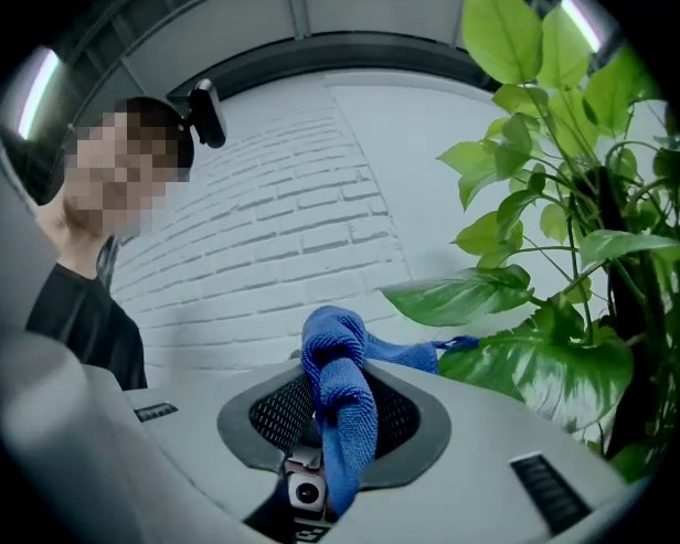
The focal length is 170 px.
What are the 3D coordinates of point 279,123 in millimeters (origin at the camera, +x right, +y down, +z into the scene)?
(-302, -754, 651)

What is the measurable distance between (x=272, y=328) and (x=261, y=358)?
0.080m

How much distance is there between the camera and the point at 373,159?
0.509 m

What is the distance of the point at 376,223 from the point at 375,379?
1.341 ft

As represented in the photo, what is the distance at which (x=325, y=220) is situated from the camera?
1.464 feet

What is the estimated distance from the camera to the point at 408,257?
39.7 cm

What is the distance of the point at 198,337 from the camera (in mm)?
377

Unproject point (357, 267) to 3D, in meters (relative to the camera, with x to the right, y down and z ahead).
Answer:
(0.041, -0.011, 0.401)

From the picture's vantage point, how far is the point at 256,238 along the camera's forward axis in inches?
17.64

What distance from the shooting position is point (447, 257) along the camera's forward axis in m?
0.388

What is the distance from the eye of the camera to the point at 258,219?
468 mm

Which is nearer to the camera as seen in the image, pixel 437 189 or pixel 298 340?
pixel 298 340

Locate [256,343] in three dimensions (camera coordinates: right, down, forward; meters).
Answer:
(-0.204, 0.176, 0.365)

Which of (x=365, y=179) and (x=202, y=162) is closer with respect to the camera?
(x=365, y=179)

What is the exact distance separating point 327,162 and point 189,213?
1.903 ft

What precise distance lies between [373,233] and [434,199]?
23.3 centimetres

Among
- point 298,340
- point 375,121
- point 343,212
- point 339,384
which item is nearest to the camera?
point 339,384

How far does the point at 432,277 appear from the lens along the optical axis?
37.6 cm

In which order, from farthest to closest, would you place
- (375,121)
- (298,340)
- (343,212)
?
(375,121)
(343,212)
(298,340)

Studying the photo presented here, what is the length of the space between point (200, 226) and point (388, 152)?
727mm

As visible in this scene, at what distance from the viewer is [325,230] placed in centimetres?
43.7

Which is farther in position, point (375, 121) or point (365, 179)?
point (375, 121)

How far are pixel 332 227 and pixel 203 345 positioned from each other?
0.495 m
